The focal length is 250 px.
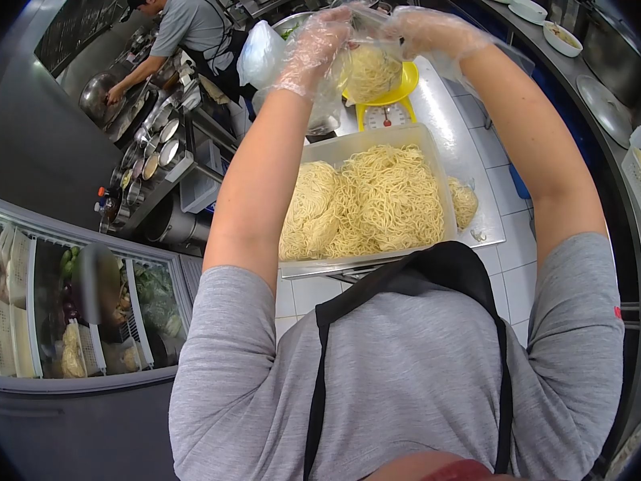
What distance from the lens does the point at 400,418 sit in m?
0.127

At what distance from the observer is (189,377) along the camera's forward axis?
140mm

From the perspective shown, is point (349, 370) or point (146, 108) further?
point (146, 108)

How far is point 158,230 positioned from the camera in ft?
3.858

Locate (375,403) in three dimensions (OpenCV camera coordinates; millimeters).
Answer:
(41, 120, 150)

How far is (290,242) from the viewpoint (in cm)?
46.2

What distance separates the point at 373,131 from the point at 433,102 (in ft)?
0.737

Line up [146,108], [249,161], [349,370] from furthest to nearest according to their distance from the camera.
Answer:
[146,108]
[249,161]
[349,370]

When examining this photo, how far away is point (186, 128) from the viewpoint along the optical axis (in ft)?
2.815

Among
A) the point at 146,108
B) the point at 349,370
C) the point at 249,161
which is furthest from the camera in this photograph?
the point at 146,108

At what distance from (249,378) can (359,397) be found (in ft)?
0.266

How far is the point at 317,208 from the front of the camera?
0.462 m

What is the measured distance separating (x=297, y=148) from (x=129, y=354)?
1107 millimetres

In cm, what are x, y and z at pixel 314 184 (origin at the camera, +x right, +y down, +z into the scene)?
(-1.2, -10.6, 46.5)

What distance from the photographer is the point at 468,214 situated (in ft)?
1.331

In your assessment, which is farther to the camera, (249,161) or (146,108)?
(146,108)

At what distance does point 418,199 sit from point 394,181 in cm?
5.3

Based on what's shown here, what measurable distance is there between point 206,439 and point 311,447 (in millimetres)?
70

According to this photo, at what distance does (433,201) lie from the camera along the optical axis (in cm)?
40.8

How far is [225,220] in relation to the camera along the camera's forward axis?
8.45 inches

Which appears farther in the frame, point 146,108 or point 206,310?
point 146,108

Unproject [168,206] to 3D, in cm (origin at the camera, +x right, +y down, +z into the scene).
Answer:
(-82.0, -18.4, 114.4)

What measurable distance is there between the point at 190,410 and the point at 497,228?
555 millimetres
